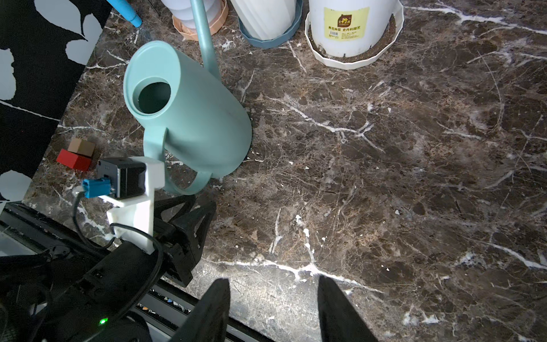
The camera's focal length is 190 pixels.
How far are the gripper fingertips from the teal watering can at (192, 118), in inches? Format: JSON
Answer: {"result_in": 8.0}
